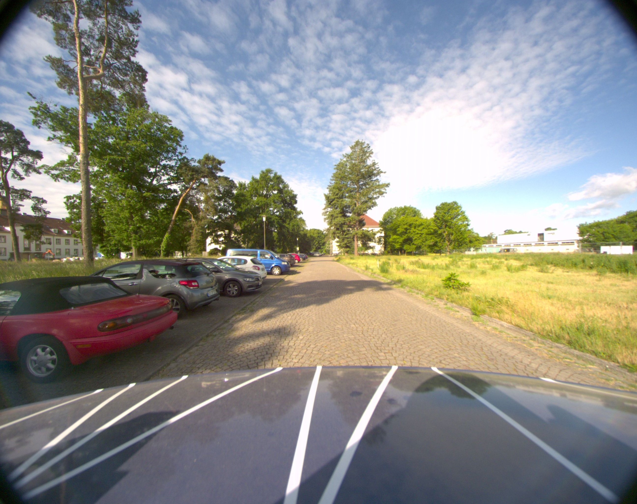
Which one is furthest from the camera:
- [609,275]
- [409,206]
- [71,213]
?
[409,206]

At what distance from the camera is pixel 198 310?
5.59 metres

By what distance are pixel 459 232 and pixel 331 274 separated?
1441 inches

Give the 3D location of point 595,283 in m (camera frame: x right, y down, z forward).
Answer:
(12.55, 1.32, 10.16)

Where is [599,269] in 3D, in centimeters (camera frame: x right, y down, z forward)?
(1669, 90, 1336)

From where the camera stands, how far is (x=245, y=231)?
5468cm

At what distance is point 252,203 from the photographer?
62565 mm

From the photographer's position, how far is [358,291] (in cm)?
963

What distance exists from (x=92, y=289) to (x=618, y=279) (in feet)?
64.4

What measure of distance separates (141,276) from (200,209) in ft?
135

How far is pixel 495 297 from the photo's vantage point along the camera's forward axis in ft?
24.6

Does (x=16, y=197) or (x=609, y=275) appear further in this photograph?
(x=16, y=197)

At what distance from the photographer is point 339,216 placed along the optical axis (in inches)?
2316

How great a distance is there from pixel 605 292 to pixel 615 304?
2895 millimetres

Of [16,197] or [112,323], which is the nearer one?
[112,323]

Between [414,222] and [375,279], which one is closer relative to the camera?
[375,279]

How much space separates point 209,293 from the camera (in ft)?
19.9

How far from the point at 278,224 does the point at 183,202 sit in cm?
2592

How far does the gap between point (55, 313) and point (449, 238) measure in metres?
53.6

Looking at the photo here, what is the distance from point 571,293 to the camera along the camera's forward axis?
801 centimetres

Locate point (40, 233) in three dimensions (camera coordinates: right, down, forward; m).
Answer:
(-44.58, -3.27, 35.67)

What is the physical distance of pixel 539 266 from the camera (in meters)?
16.2

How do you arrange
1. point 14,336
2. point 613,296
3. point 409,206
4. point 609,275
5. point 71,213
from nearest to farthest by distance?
point 14,336
point 613,296
point 609,275
point 71,213
point 409,206
